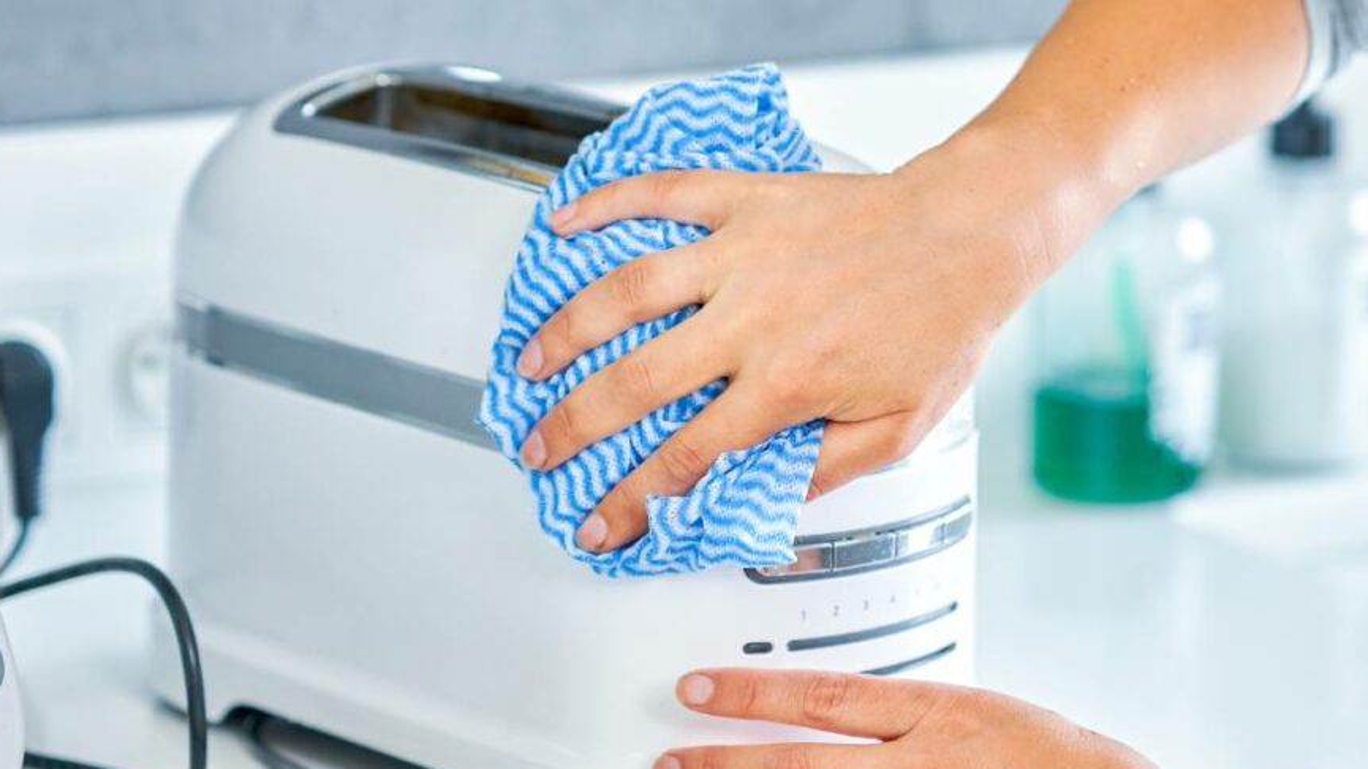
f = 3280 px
Question: Estimate depth: pixel 718,236. Give it in centimeters. Roughly is fine.
Answer: 112 centimeters

Question: From the viewpoint of this shot, is the green plastic container at 1126,361 under 210 centimeters away? (Y/N)
Answer: Y

Question: Determine whether the microfiber cleaning cloth at 570,265 is positioned farther from the camera than pixel 1303,511. (Y/N)
Answer: N

Question: Which is farther out, the white toaster at 432,515 or the plastic bottle at 1305,310?
Answer: the plastic bottle

